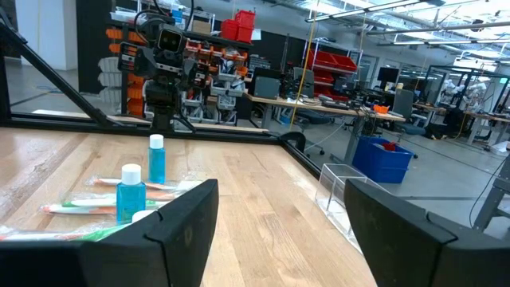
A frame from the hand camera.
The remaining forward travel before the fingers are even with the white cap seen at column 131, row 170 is 19.4 cm.
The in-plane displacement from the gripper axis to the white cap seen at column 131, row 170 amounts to 16.7 cm left and 8.7 cm down.
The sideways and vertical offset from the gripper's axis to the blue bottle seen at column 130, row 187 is 17.2 cm left and 11.0 cm down.
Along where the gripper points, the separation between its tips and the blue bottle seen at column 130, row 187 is 19.0 cm.
